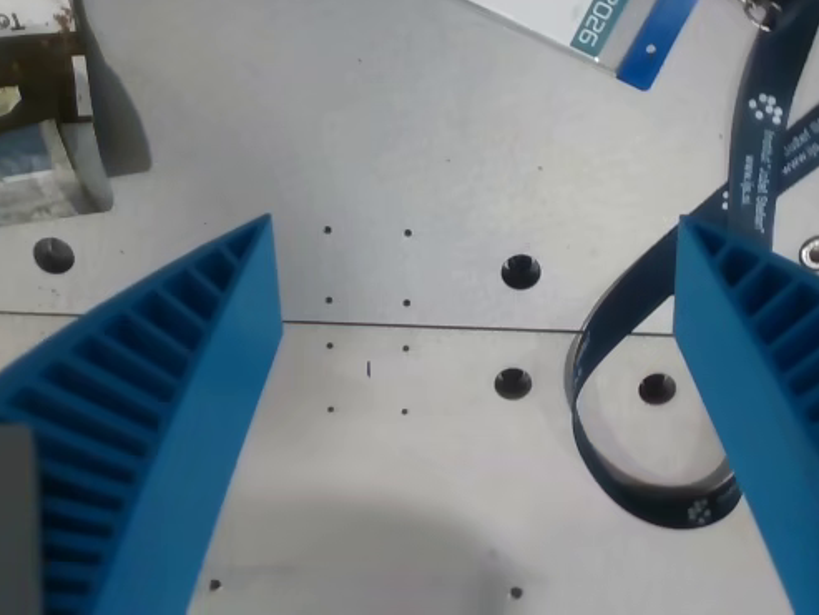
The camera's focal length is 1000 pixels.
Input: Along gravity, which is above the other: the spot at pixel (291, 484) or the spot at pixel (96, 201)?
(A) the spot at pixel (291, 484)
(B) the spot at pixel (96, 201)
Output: (B)
